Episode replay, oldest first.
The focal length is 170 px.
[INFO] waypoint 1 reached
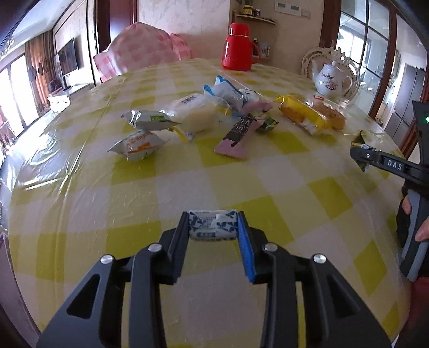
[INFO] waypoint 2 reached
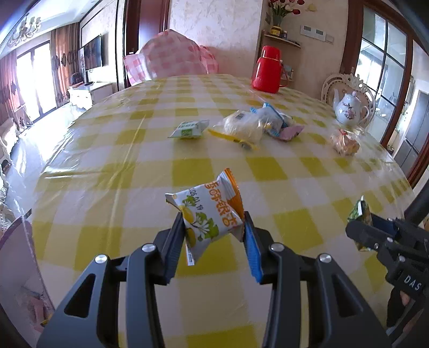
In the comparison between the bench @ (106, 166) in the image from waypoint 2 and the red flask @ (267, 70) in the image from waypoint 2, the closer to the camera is the bench.
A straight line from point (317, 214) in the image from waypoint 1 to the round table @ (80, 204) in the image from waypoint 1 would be 26.8 cm long.
